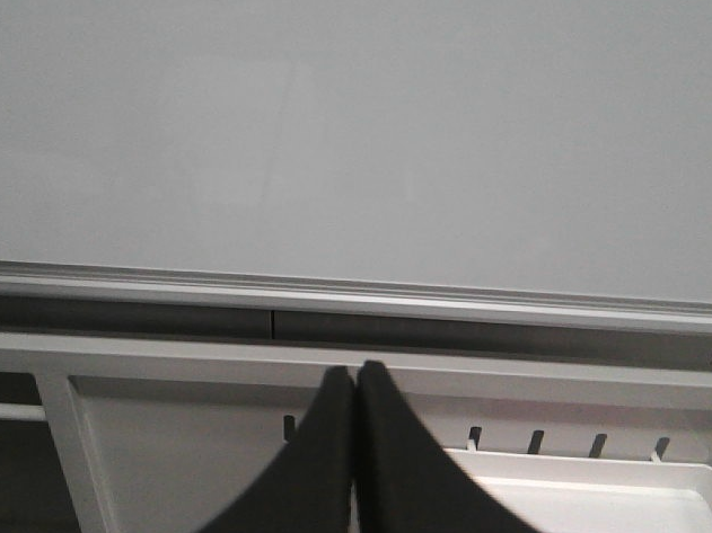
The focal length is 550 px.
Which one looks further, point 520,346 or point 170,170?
point 520,346

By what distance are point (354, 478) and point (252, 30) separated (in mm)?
207

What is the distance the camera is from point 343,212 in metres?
0.28

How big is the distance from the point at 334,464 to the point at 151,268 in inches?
9.85

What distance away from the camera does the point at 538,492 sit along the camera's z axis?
360mm

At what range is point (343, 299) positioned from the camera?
30.2 centimetres

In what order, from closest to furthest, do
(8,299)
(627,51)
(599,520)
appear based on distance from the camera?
(627,51) → (8,299) → (599,520)

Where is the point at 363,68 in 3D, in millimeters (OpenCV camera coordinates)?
(4, -90, 248)

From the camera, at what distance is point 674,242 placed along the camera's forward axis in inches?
11.45

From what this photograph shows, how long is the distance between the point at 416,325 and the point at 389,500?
0.845ft

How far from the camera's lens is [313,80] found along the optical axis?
0.823ft

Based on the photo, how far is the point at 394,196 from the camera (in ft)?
0.92

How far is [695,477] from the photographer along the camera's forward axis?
36.9cm

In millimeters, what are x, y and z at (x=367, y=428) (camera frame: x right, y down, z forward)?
(2, 26, 89)

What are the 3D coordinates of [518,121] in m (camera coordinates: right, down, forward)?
(0.077, -0.069, 0.260)

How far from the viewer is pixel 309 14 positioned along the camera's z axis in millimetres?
237

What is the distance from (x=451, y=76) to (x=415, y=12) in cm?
3.1

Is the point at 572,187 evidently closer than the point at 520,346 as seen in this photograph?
Yes

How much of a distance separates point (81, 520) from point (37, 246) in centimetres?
22.8

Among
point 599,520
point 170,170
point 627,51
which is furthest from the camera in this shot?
point 599,520

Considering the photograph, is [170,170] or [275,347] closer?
[170,170]

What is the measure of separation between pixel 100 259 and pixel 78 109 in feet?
0.27

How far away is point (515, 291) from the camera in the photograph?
308 millimetres
